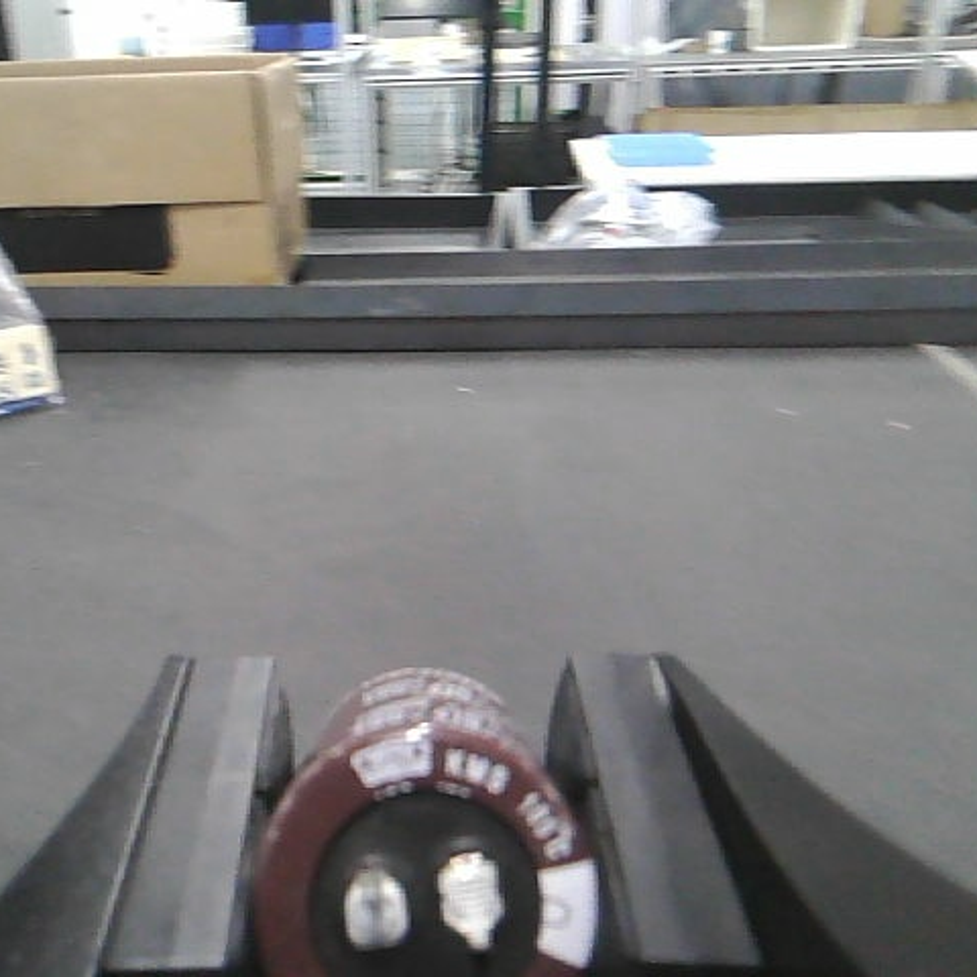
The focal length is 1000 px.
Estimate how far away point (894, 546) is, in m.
0.696
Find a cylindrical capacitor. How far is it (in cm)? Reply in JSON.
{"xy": [424, 853], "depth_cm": 8.5}
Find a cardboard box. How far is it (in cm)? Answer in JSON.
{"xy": [194, 137], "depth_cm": 98.7}
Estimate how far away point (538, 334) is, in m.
1.028
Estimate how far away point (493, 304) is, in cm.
101.7
